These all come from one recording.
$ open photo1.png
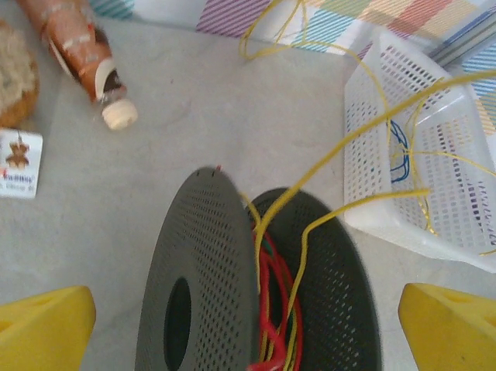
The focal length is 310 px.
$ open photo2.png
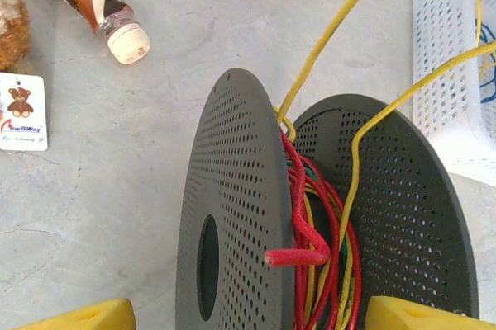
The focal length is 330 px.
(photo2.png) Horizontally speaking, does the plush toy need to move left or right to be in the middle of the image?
right

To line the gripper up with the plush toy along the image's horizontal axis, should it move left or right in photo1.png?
left

